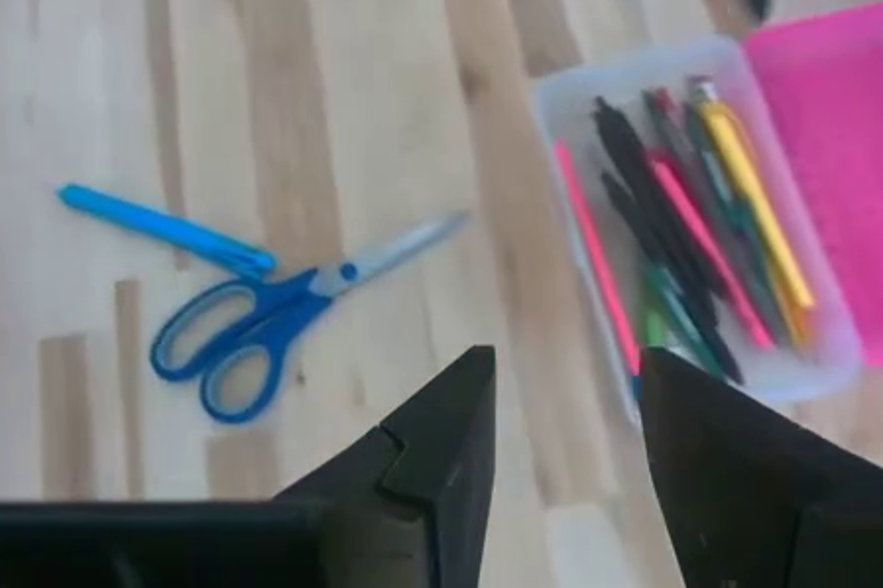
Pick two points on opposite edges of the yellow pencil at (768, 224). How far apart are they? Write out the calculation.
Physical size ≈ 15.3 cm
Opposite edges: (702, 83), (807, 307)
Size in the image = √((807 − 702)² + (307 − 83)²) = 247 px
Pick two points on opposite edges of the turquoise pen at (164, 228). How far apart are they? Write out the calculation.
Physical size ≈ 13.3 cm
Opposite edges: (63, 189), (272, 270)
Size in the image = √((272 − 63)² + (270 − 189)²) = 224 px
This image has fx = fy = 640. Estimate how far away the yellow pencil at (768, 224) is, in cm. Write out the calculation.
Distance from the camera = focal length × physical size ÷ size in the image = 640 × 15.3 ÷ 247 = 39.6 cm
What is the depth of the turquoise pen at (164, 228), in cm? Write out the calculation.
Distance from the camera = focal length × physical size ÷ size in the image = 640 × 13.3 ÷ 224 = 38.0 cm
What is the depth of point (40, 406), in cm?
35.2
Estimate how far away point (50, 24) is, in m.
0.407
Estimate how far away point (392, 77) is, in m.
0.410
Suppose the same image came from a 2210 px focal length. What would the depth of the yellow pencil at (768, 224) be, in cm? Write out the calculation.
Distance from the camera = focal length × physical size ÷ size in the image = 2210 × 15.3 ÷ 247 = 136.9 cm
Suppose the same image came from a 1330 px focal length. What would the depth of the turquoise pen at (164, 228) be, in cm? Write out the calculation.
Distance from the camera = focal length × physical size ÷ size in the image = 1330 × 13.3 ÷ 224 = 79.0 cm
